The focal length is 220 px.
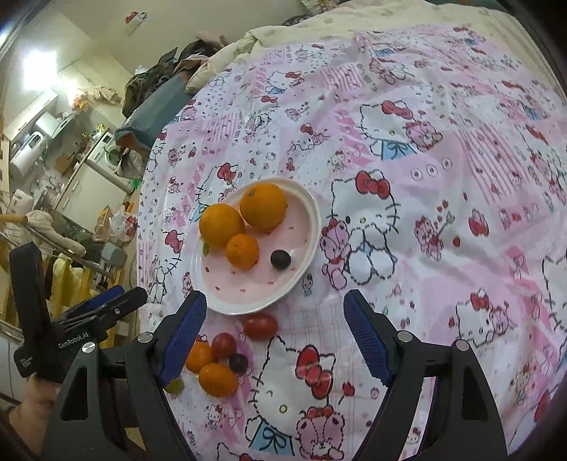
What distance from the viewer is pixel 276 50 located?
1.747 feet

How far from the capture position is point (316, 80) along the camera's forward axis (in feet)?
1.27

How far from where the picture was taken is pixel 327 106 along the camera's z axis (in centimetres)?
34.1

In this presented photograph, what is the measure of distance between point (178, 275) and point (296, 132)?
0.31 metres

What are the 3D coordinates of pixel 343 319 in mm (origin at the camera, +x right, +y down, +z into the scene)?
(65, 79, 188)

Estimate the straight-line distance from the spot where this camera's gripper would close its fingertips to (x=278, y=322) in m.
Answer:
0.11

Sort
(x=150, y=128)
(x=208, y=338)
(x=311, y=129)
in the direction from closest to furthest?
(x=208, y=338)
(x=311, y=129)
(x=150, y=128)

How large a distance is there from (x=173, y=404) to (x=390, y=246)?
1.137 ft

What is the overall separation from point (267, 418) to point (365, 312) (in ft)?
0.56

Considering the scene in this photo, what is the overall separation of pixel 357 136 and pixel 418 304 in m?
0.24

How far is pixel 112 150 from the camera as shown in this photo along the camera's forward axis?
78.15 inches

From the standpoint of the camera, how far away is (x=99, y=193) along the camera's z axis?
188.3 centimetres

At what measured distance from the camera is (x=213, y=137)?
468 millimetres

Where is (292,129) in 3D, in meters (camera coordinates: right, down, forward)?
(0.031, -0.192, 0.363)

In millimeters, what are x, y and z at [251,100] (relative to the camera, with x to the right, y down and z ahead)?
(-57, -328, 453)

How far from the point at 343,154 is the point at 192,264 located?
26.7 centimetres

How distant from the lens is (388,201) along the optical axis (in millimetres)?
216

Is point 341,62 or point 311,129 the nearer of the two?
point 311,129

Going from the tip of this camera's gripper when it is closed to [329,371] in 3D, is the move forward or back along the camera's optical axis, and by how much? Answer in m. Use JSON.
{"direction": "forward", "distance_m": 0.039}

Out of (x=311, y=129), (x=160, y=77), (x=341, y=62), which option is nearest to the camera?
(x=311, y=129)

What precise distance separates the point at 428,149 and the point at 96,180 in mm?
2847

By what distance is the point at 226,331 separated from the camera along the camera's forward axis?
253 mm

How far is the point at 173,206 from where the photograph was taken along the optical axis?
1.311 ft

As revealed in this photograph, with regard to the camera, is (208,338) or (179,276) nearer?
(208,338)

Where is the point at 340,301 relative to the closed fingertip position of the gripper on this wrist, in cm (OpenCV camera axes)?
(6.1, 2.6, 6.6)

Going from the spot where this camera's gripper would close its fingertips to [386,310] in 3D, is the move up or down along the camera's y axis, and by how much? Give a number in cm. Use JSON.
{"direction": "down", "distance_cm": 2.9}
